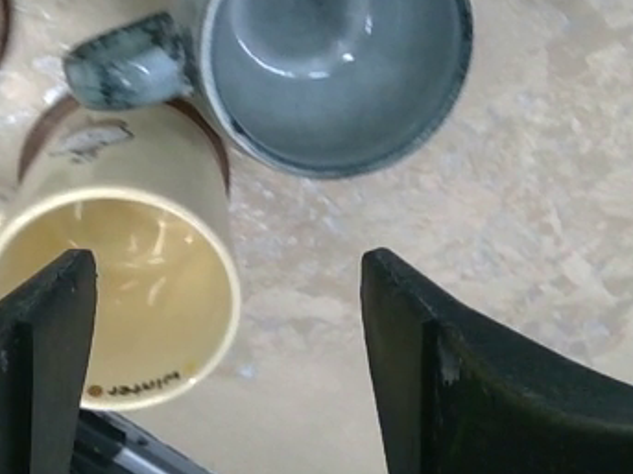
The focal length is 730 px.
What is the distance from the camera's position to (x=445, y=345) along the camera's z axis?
0.096 metres

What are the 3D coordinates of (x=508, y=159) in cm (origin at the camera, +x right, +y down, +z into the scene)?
(8.6, -3.6, 33.9)

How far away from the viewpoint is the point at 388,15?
0.273 meters

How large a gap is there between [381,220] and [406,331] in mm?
230

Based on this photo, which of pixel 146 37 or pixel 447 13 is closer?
pixel 447 13

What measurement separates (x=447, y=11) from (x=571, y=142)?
0.480 ft

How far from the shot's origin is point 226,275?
224 mm

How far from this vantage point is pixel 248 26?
0.904ft

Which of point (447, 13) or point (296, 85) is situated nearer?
point (447, 13)

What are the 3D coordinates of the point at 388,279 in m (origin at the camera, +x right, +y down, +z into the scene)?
(0.012, 0.007, 0.127)

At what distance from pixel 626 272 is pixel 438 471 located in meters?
0.313

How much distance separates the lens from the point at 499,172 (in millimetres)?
341

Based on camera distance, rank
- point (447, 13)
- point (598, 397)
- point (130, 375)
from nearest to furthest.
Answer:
1. point (598, 397)
2. point (447, 13)
3. point (130, 375)

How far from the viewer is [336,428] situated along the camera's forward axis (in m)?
0.395

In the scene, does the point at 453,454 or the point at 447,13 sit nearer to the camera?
the point at 453,454

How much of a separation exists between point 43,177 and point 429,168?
0.581ft

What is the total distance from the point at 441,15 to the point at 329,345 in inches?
7.52

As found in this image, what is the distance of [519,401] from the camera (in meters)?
0.076

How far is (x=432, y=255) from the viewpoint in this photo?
0.356 m

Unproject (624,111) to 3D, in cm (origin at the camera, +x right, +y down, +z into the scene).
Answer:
(13.8, -5.7, 33.8)

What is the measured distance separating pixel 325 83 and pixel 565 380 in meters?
0.217

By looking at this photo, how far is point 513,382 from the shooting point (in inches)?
3.27

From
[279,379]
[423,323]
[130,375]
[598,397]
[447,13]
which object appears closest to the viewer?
[598,397]
